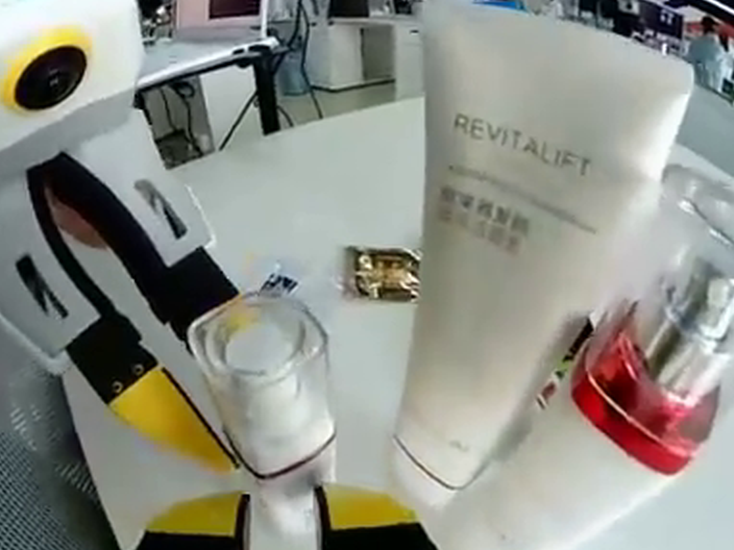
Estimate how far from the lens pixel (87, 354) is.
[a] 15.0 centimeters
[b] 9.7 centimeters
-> b
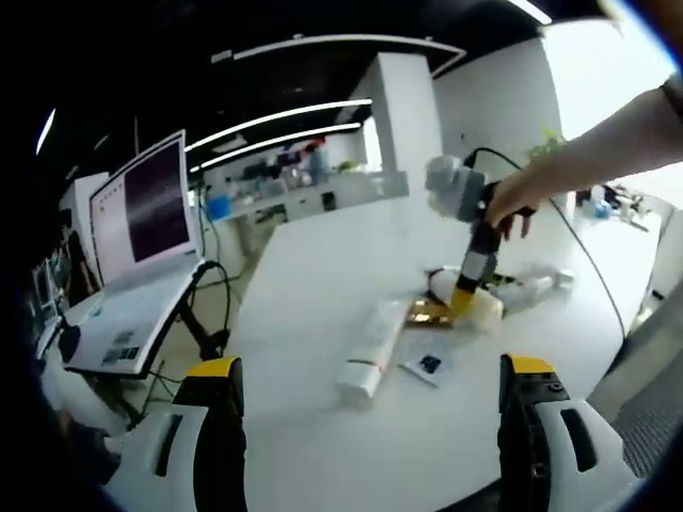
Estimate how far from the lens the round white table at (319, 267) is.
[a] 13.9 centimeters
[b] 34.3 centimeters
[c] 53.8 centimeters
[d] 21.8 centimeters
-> c
